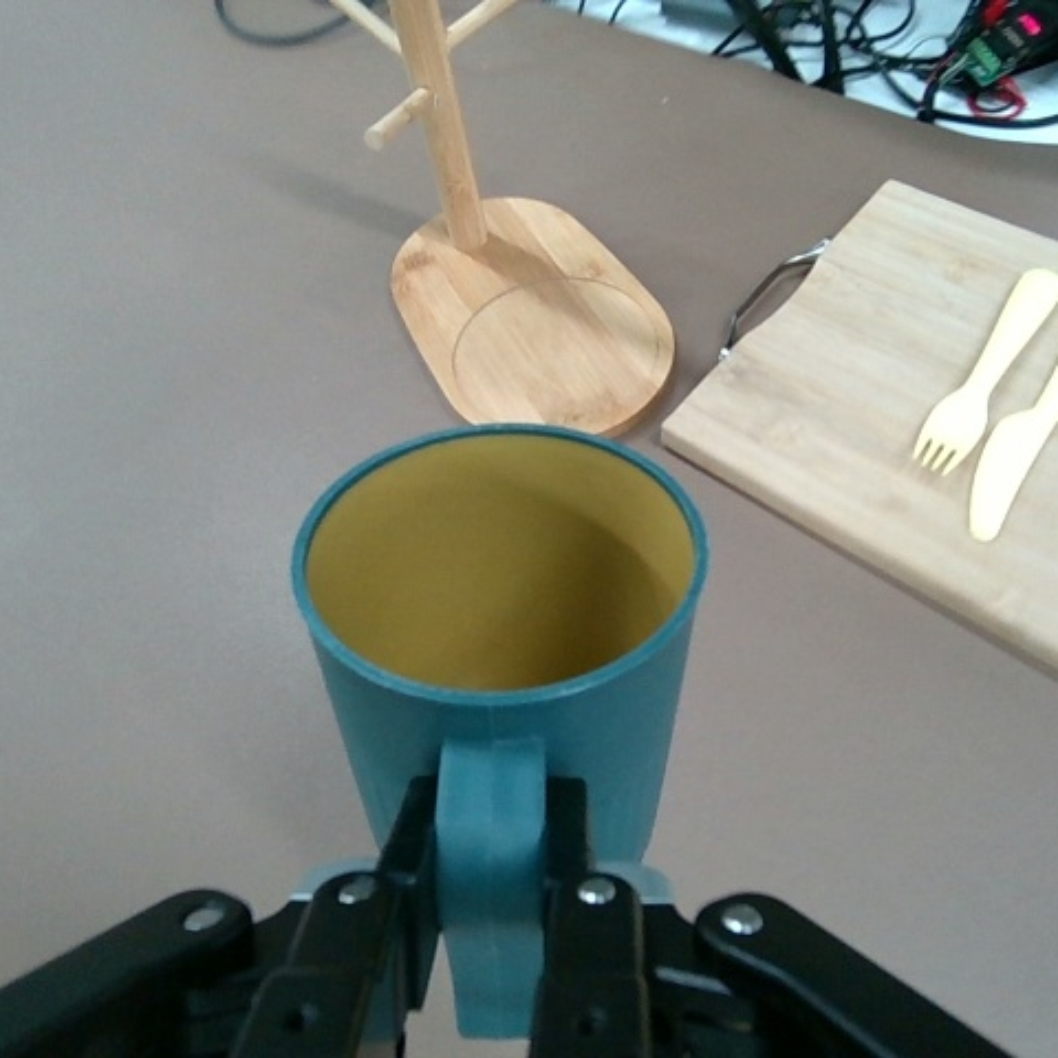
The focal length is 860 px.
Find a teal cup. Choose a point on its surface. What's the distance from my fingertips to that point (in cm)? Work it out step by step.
Where the fingertips would meet: pixel (495, 861), depth: about 16.4 cm
Teal cup: pixel (501, 578), depth: about 20.3 cm
Forward = object depth - fingertip depth = 20.3 - 16.4 = 3.9 cm
Right of the fingertips: about -0.1 cm
Down from the fingertips: about -5.3 cm
Total distance = sqrt(forward^2 + right^2 + down^2) = sqrt(3.9^2 + (-0.1)^2 + (-5.3)^2) = 6.6 cm
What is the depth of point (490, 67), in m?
0.671
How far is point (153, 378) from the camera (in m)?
0.535
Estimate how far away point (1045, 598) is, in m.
0.375
